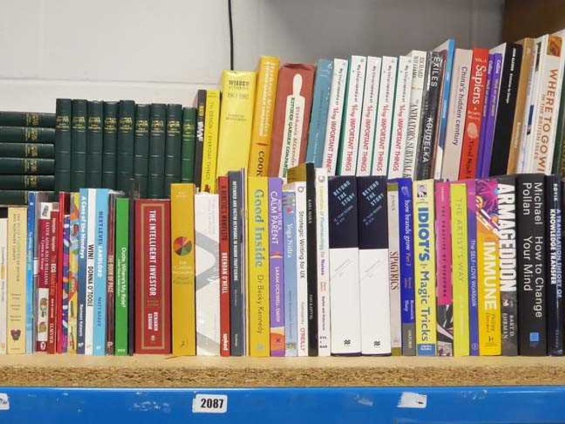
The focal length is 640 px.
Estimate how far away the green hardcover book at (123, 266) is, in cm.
86.7
